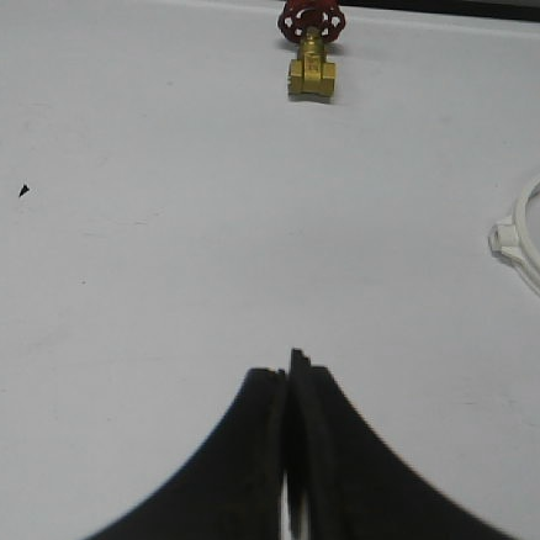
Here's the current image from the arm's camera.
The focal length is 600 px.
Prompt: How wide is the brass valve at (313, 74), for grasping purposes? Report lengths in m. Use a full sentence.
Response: The real-world width of the brass valve at (313, 74) is close to 0.029 m.

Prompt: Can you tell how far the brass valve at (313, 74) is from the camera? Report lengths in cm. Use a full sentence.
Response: From where the picture was taken, the brass valve at (313, 74) is about 44.8 cm away.

